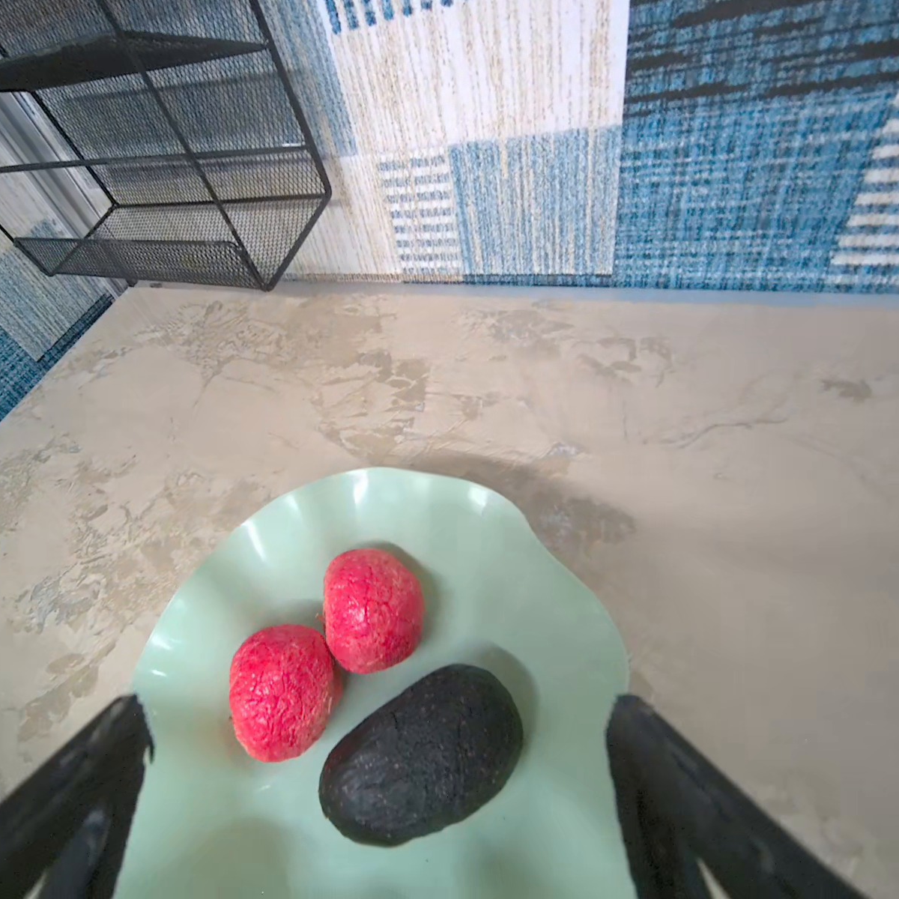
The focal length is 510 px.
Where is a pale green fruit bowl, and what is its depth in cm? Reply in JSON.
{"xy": [232, 831], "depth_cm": 23.8}
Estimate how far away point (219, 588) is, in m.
0.281
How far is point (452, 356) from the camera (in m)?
0.415
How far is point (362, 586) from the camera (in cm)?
25.6
